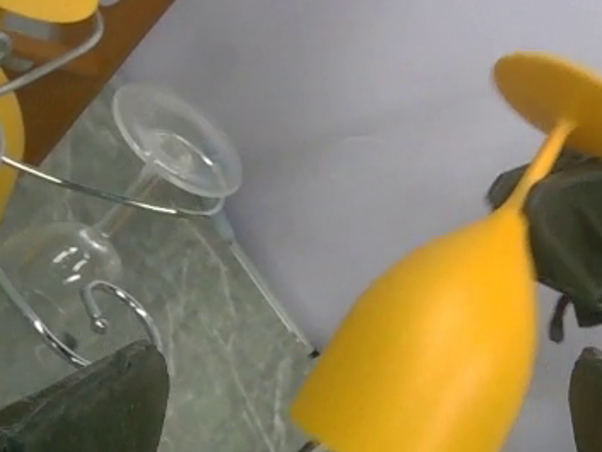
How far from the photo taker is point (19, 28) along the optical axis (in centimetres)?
37.7

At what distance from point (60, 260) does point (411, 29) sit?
51.2 cm

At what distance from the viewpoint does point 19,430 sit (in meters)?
0.10

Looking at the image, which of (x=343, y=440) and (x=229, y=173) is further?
(x=229, y=173)

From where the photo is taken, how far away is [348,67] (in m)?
0.83

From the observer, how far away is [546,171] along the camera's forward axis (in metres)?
0.29

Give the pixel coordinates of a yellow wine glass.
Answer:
(435, 365)

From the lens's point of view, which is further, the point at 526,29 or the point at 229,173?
the point at 526,29

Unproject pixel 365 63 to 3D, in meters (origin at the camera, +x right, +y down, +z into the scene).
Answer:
(0.074, -0.178, 0.819)

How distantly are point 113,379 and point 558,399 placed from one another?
0.75 metres

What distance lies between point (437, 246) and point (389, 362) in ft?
0.17

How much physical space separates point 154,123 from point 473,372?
191 mm

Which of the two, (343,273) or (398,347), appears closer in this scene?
(398,347)

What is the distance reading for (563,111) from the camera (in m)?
0.29

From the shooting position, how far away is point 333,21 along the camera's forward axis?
828 mm

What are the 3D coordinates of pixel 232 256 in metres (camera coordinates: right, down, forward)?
(-0.078, 0.037, 0.893)

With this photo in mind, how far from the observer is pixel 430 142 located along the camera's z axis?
31.51 inches

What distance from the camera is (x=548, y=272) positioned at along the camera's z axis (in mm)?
328
